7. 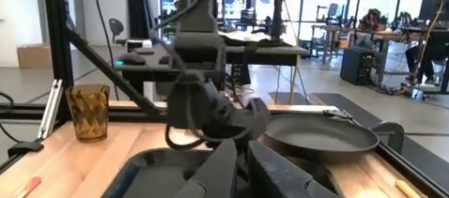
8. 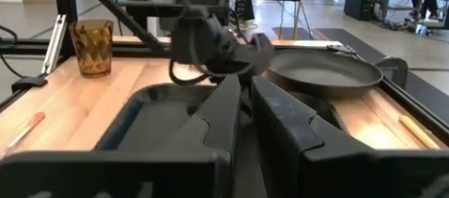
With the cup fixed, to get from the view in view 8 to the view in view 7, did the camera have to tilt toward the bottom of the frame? no
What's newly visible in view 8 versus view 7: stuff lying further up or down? down
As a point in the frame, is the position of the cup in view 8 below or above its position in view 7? above
